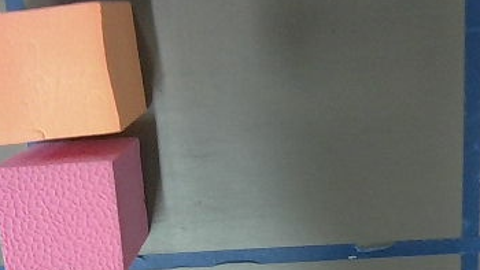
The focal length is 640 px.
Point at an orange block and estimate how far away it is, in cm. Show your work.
Position in the image: (61, 65)
Edge pixels: (51, 8), (68, 137)
Size in the image = √((68 − 51)² + (137 − 8)²) = 130 px
Real size ≈ 5.9 cm
Depth = focal length × real size ÷ size in the image = 640 × 5.9 ÷ 130 = 29.0 cm
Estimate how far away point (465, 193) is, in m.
0.359
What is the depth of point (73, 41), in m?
0.291
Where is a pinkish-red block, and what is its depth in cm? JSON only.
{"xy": [69, 198], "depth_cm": 31.3}
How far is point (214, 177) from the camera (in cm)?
36.5
